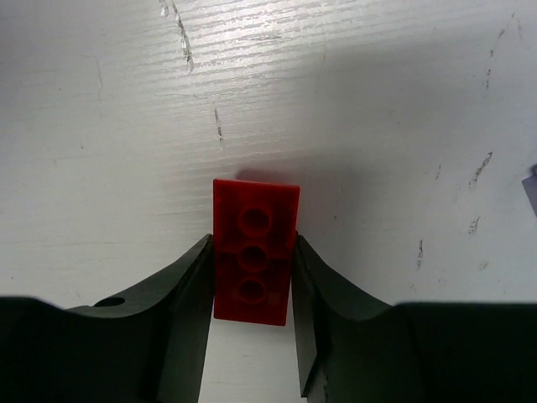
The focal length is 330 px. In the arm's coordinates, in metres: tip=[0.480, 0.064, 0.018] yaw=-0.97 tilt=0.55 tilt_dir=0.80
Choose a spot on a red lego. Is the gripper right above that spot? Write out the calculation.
Red lego: at (254, 224)
Spot straight below the gripper: (254, 242)
Gap right in the image ≈ 0.003 m
Gap up in the image ≈ 0.017 m
Image right, in the arm's axes = (cos(yaw), sin(yaw)) = (cos(-0.97), sin(-0.97)) = (0.565, -0.825)
Image up, in the arm's axes = (-sin(yaw), cos(yaw)) = (0.825, 0.565)
Move = gap right * image right + gap up * image up = 0.003 * (0.565, -0.825) + 0.017 * (0.825, 0.565) = (0.016, 0.007) m
Target = tip + move = (0.480, 0.064) + (0.016, 0.007) = (0.496, 0.071) m
Length of the move = sqrt(0.016^2 + 0.007^2) = 0.017 m
Lined up (within 0.02 m)? 0.017 < 0.02, so yes
